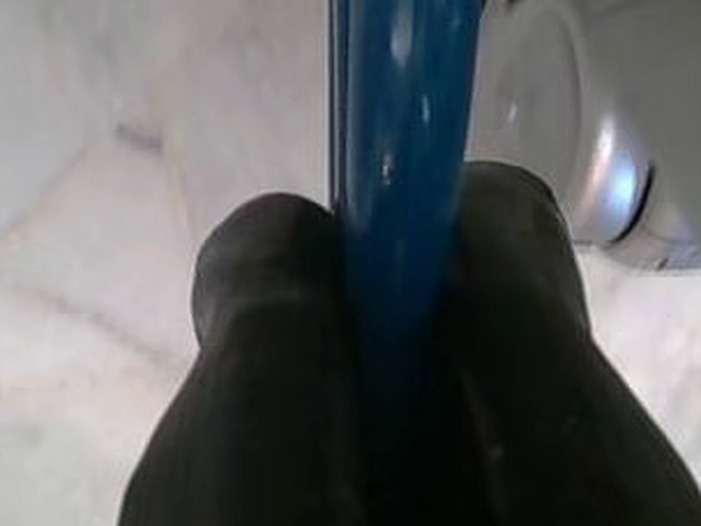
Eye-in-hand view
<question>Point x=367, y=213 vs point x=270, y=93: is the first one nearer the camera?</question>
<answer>Yes.</answer>
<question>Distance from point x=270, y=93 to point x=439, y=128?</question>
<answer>~52.9 cm.</answer>
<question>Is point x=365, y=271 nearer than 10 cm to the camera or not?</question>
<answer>Yes.</answer>
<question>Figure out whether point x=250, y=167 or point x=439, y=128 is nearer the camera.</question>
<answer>Point x=439, y=128.</answer>
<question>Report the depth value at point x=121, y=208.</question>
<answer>~60.2 cm.</answer>
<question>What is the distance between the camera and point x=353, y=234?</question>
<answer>~7.1 cm.</answer>
